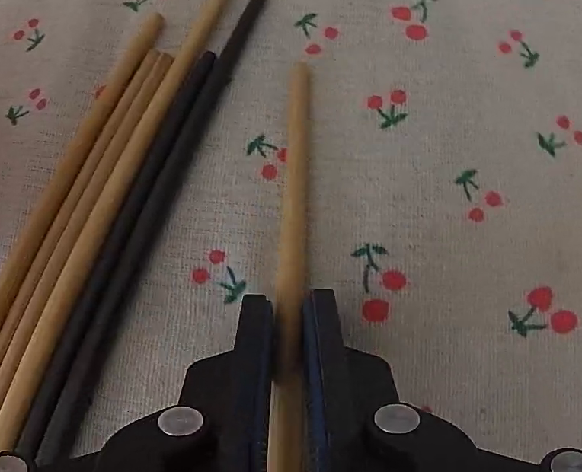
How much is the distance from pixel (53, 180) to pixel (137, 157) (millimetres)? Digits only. 24
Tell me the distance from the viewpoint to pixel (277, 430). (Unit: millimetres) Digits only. 122
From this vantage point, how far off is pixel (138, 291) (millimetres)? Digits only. 134
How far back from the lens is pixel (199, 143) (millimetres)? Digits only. 143
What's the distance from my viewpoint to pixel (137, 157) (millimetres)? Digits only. 140
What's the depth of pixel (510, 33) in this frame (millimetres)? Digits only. 146
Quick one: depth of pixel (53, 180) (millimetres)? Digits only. 140
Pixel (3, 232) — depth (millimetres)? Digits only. 141
